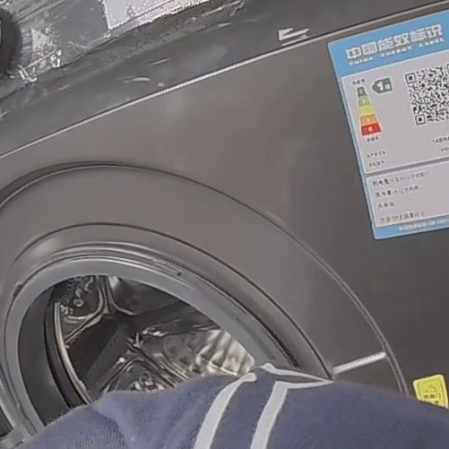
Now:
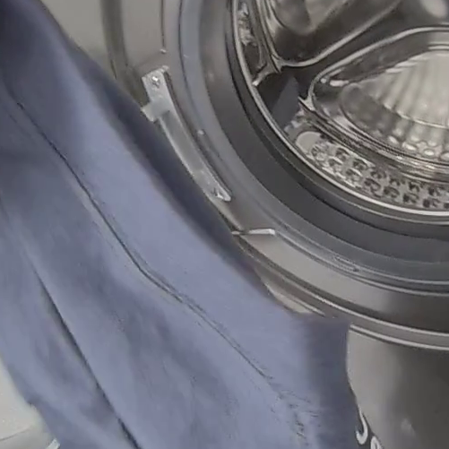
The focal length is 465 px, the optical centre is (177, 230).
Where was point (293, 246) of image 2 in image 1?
out of view
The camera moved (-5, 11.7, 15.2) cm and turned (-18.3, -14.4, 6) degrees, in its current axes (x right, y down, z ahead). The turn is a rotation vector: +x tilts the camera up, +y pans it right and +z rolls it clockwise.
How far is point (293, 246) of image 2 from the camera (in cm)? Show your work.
In image 1: out of view, so can't triangulate
Depth ≈ 40.6 cm
